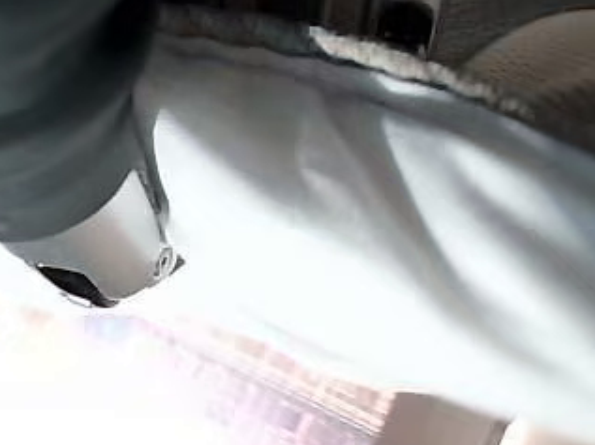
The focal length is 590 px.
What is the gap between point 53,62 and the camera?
0.252ft

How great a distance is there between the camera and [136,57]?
0.278 ft

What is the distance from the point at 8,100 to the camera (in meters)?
0.074

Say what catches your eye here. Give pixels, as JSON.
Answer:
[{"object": "duvet", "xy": [421, 258]}]

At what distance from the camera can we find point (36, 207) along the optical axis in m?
0.089
